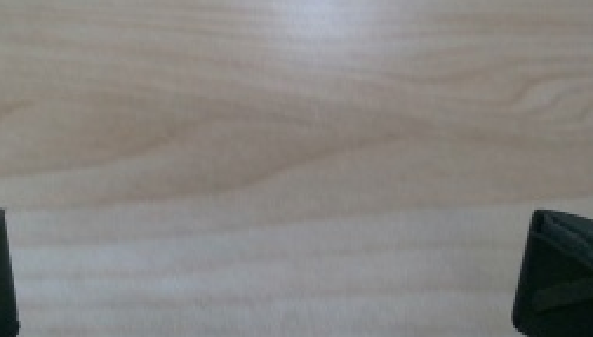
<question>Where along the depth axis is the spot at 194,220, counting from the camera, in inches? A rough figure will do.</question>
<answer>The camera is 5 inches from the spot at 194,220.</answer>
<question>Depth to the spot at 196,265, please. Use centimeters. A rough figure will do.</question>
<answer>Approximately 12 centimeters.</answer>
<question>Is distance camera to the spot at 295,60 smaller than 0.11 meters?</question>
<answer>no</answer>
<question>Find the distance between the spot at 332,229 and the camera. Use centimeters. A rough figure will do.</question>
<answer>Roughly 13 centimeters.</answer>
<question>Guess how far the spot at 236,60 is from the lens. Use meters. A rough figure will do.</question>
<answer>It's roughly 0.16 meters from the lens.</answer>
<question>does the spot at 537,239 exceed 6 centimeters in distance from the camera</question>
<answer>yes</answer>
